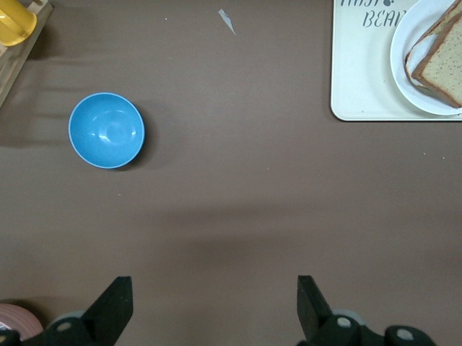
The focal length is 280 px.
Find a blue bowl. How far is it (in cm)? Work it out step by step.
Position in the image: (106, 126)
Edges: (106, 92), (106, 168)
Apparent size = 168 − 92 = 76 px
Physical size ≈ 13.6 cm
Depth = focal length × physical size / apparent size = 280 × 13.6 / 76 = 50.1 cm
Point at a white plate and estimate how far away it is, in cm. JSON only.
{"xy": [426, 12], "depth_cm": 51.6}
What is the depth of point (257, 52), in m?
0.536
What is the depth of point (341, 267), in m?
0.581
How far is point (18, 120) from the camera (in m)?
0.544
